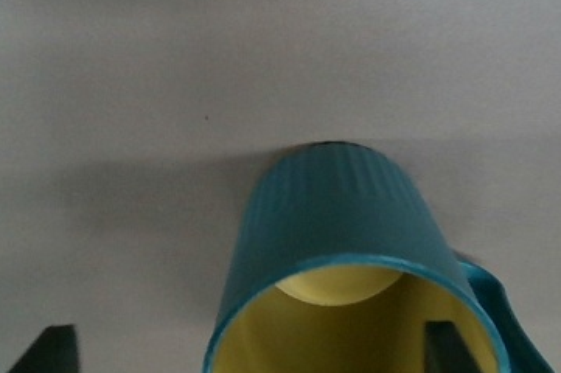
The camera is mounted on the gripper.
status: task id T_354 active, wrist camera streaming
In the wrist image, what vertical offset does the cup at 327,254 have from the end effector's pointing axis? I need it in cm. 2.5 centimetres up.
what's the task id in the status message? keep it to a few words T_354
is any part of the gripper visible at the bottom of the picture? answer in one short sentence yes, dark gripper tips show at the bottom edge.
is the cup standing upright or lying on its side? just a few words lying on its side
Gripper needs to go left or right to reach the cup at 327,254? Right.
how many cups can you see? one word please one
